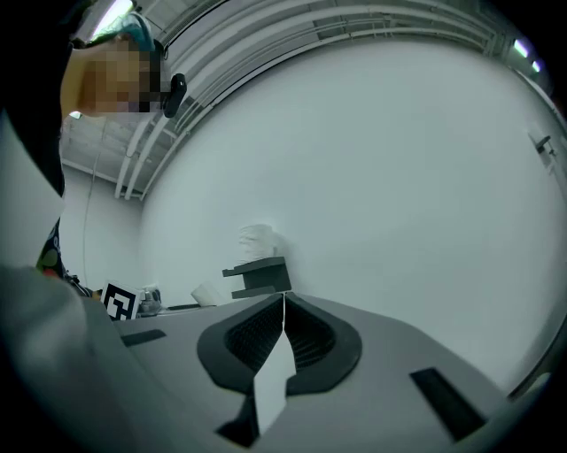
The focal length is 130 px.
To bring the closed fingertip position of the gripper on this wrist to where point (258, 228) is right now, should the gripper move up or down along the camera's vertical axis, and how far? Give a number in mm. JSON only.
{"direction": "up", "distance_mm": 45}

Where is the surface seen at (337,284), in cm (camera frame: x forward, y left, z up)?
(31.0, -13.4, -14.9)

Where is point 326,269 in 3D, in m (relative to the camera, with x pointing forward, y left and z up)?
(0.330, -0.108, -0.114)

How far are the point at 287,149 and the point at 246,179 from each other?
20.1cm

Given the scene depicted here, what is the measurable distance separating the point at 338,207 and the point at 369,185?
0.350ft

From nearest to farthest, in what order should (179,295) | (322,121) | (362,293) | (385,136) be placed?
(362,293) < (385,136) < (322,121) < (179,295)

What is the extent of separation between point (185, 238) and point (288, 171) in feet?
2.198

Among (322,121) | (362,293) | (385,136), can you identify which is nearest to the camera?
(362,293)

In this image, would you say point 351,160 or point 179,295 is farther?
point 179,295

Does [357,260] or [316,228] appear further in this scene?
[316,228]

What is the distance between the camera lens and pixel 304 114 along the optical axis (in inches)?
18.47

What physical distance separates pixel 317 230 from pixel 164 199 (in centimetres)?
139.2

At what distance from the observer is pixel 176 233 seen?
729mm

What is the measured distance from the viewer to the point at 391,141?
1.010 ft

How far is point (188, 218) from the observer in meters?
0.684

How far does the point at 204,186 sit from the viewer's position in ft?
2.193

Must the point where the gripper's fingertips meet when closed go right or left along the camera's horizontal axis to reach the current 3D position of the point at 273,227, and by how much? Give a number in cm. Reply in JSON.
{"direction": "left", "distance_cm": 3.0}

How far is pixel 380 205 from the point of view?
30.0cm

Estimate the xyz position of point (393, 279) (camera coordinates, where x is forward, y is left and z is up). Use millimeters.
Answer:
(255, -259, -127)

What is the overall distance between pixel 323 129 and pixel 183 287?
3.296ft

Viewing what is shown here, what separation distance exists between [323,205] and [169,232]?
3.386ft

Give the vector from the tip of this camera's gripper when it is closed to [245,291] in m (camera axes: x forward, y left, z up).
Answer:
(0.217, 0.095, -0.120)

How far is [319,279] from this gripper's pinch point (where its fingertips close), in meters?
0.262

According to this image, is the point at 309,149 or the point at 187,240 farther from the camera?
the point at 187,240

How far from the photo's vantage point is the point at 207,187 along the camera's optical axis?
647mm

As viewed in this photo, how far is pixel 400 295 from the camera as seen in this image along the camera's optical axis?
23.8cm

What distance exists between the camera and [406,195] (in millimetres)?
273
